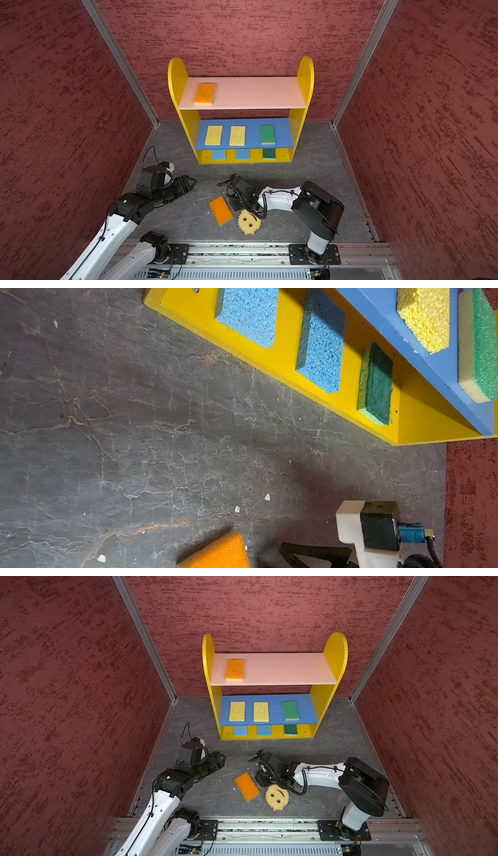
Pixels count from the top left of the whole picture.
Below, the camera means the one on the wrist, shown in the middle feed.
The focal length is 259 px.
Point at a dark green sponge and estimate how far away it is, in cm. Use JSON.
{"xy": [375, 385], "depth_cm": 42.6}
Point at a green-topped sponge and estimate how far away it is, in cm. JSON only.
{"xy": [479, 345], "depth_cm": 30.2}
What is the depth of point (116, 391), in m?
0.230
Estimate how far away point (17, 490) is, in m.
0.188
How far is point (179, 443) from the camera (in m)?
0.261
